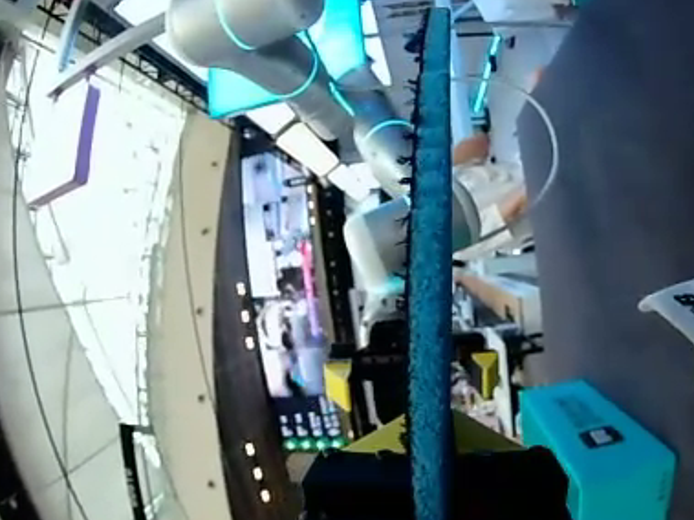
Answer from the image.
Checking: how far is the point at <271, 365> from my camera right now?
6.7 m or so.

The point at <195, 226> is how far from the camera?
Estimated at 5.7 m.

What's the range from the camera to the point at <544, 253>?
The depth is 0.9 m.

How far does the point at <264, 487> lie from the point of view of this shot?
I'd say 5.8 m.

What depth does the camera see the point at <341, 295> at?
The camera is 6.9 m from the point at <341, 295>.

How far from the camera would you say the point at <482, 96> is?
4.2 m, roughly.

How far would I have to move to get from the point at <271, 365> to the point at <195, 226> in a straight line?
2.7 m

